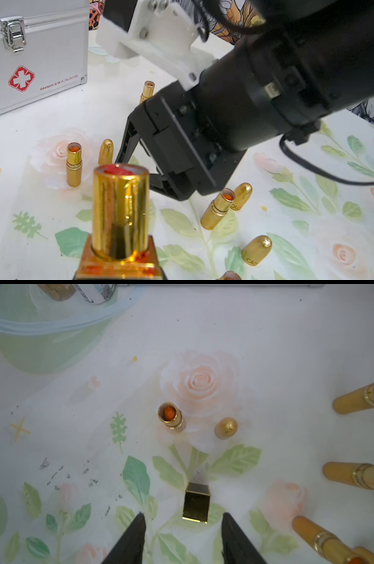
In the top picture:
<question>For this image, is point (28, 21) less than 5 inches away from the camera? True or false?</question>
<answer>False.</answer>
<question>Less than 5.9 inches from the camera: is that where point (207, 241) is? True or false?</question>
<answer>False.</answer>
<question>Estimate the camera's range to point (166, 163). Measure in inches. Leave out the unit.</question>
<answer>6.7</answer>
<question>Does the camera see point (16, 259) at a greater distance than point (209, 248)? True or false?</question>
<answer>False.</answer>
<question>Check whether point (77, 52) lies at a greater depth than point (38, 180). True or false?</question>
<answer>True.</answer>
